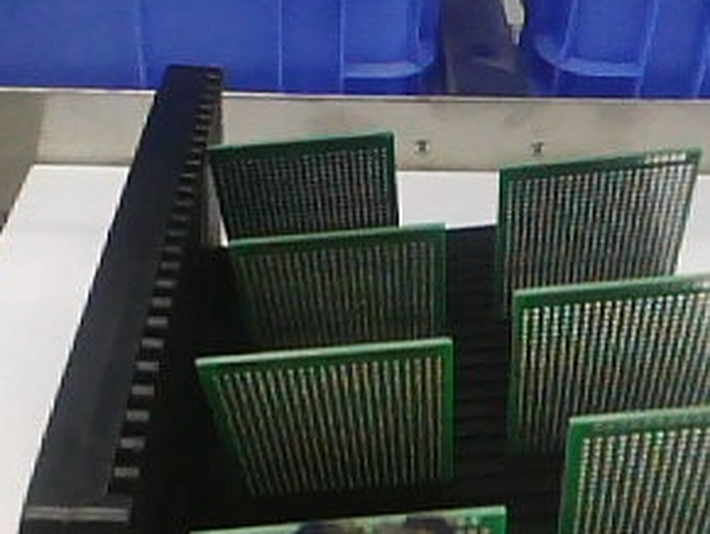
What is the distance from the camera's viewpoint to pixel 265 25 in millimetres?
560

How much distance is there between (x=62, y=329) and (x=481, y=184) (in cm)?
22.1

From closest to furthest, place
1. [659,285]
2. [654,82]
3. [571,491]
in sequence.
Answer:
[571,491], [659,285], [654,82]

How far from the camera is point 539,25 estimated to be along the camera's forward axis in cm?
60.1

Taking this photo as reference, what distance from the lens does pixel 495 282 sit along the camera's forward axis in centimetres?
39.6

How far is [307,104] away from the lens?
574mm

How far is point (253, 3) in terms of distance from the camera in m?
0.553

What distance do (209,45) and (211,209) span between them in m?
0.203

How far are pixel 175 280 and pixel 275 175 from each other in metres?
0.093

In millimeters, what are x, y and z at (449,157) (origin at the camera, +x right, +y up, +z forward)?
(46, 53, 592)

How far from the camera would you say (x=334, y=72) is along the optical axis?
575 mm

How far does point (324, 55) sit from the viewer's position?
1.869 feet

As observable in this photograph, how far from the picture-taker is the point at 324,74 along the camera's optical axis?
57.6cm

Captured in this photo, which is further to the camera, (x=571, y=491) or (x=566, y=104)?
(x=566, y=104)

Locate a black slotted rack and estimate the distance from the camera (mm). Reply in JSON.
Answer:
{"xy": [104, 456], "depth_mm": 239}

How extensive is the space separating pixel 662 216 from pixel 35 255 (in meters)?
0.260

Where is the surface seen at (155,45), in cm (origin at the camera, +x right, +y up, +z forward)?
(-9.2, 10.2, 56.4)

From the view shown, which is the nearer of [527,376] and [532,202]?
[527,376]
